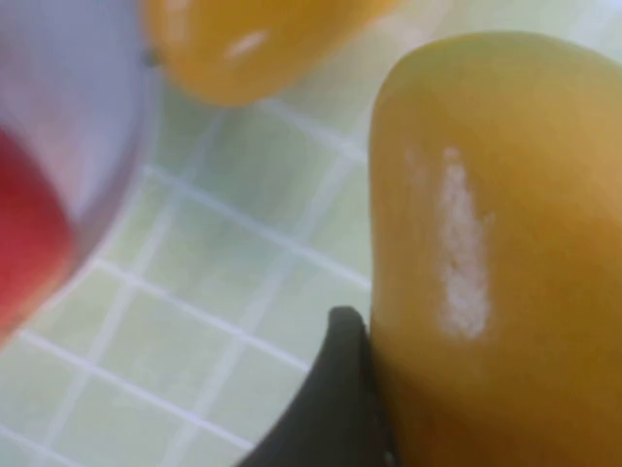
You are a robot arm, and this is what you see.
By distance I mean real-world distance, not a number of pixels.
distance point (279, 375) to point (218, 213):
7 centimeters
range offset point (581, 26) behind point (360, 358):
11 centimeters
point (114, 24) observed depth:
22 centimeters
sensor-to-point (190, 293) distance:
24 centimeters
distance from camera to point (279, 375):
25 centimeters
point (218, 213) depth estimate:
24 centimeters
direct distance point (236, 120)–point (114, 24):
6 centimeters
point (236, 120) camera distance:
23 centimeters
